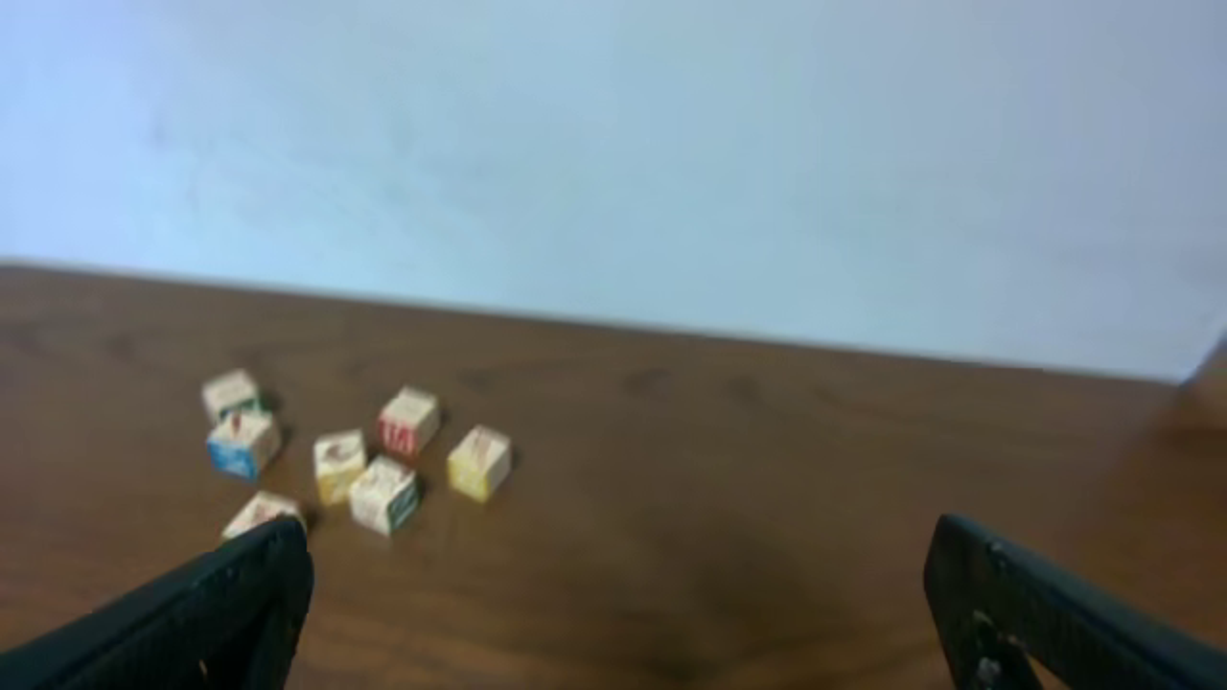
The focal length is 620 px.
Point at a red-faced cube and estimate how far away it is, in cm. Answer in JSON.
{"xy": [411, 413], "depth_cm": 44.8}
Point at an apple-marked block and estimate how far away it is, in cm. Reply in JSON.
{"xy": [244, 439], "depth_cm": 41.3}
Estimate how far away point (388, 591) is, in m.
0.369
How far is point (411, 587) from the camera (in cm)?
37.3
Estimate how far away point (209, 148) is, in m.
0.529
